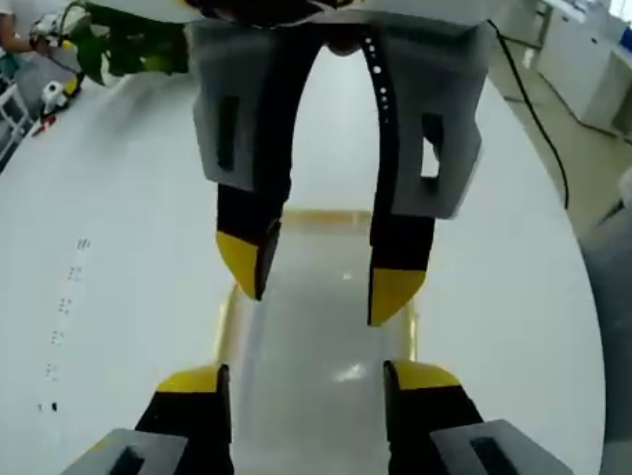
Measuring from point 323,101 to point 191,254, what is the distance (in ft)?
0.88

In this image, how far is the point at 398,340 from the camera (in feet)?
0.72

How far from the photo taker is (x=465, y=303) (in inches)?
8.99

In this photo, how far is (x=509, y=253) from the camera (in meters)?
0.25

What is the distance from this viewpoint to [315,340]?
0.733ft

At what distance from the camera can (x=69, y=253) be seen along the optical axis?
27.9cm

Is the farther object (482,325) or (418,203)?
(482,325)

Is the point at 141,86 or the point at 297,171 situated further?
the point at 141,86

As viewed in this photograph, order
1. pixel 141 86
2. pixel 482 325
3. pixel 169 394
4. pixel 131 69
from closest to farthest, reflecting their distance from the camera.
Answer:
pixel 169 394, pixel 482 325, pixel 131 69, pixel 141 86

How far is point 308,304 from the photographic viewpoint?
0.784 feet

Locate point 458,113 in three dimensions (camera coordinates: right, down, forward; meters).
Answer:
(0.042, -0.036, 0.073)

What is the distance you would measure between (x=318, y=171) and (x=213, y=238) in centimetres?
13.0

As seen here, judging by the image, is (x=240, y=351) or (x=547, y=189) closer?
(x=240, y=351)

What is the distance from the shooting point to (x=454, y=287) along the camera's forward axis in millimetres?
236

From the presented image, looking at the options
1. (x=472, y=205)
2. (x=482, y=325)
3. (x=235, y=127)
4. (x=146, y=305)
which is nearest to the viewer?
(x=235, y=127)

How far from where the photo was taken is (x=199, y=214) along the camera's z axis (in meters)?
0.29

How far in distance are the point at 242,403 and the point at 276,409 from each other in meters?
0.03

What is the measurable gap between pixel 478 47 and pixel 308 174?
0.26 m

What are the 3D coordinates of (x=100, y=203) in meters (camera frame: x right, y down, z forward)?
(-0.291, -0.044, 0.316)

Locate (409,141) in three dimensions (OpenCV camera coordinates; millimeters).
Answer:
(28, -29, 82)

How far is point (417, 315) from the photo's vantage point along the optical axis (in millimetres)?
227

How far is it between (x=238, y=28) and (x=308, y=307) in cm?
20.7

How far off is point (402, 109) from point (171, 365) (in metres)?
0.25
